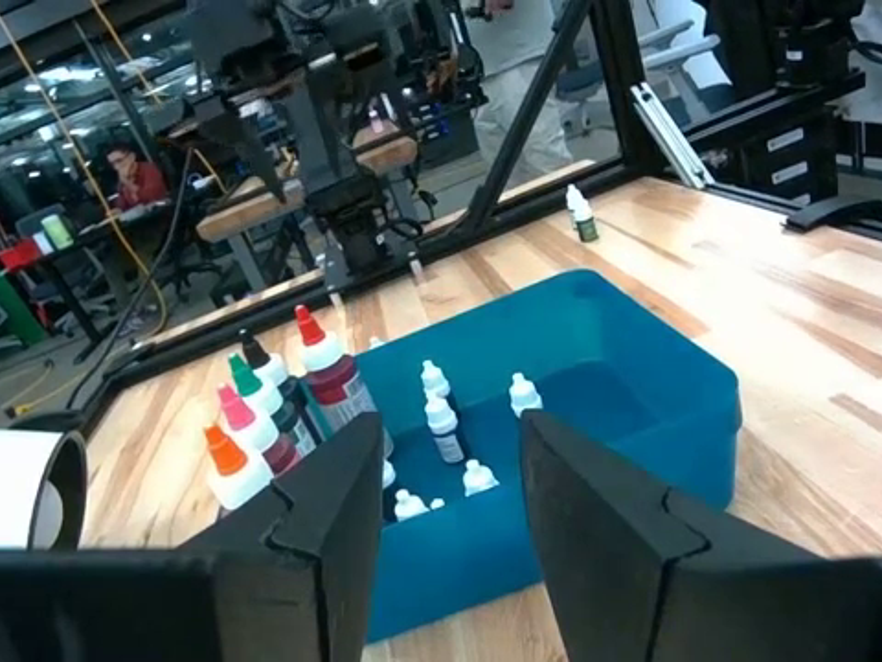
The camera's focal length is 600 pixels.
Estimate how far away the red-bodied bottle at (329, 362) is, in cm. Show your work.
True span ≈ 2.8 cm
Edge pixels: (308, 372), (348, 354)
Span in the image = √((348 − 308)² + (372 − 354)²) = 44 px
Depth = focal length × true span ÷ span in the image = 600 × 2.8 ÷ 44 = 38.2 cm
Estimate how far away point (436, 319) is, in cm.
60.2
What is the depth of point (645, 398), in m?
0.37
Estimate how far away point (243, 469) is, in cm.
32.2
